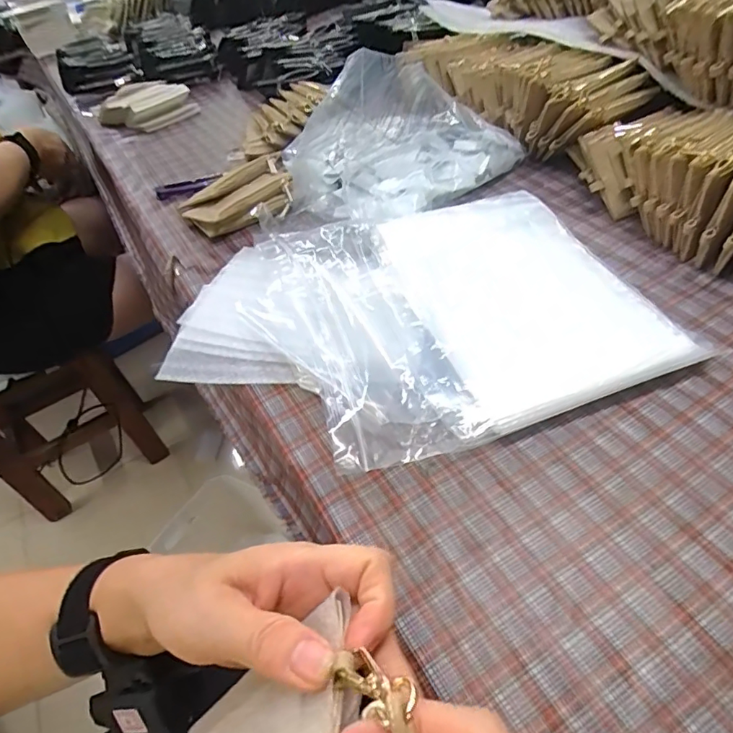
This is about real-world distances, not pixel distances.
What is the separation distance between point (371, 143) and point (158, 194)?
25.0 cm

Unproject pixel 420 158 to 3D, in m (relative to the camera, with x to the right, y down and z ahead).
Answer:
(0.056, -0.218, 0.524)

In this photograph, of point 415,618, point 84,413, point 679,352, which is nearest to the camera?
point 415,618

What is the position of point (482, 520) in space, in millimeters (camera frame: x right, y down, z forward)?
(64, 85, 276)

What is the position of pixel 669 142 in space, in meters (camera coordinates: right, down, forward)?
(0.247, -0.183, 0.408)

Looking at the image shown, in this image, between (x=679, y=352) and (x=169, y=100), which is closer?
(x=679, y=352)

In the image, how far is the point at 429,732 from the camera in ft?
0.493

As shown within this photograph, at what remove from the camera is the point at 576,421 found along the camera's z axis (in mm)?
315

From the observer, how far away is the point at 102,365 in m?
1.083

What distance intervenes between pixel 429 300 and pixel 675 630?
23.6 centimetres

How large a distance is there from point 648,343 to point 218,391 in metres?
0.347

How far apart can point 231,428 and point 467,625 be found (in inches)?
10.55

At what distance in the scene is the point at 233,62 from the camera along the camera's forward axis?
842mm

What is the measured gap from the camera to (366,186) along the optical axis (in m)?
0.512

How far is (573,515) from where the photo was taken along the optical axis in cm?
27.4

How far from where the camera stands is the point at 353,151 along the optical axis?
0.520 metres

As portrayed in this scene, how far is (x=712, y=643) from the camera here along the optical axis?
226 mm

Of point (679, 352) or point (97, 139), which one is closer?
point (679, 352)

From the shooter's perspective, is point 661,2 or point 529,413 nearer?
point 529,413

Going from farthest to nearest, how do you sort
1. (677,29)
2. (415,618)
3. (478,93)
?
(478,93) → (677,29) → (415,618)

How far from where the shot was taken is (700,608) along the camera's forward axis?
0.777 ft

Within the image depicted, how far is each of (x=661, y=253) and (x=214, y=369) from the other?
376mm

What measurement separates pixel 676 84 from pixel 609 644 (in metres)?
0.513
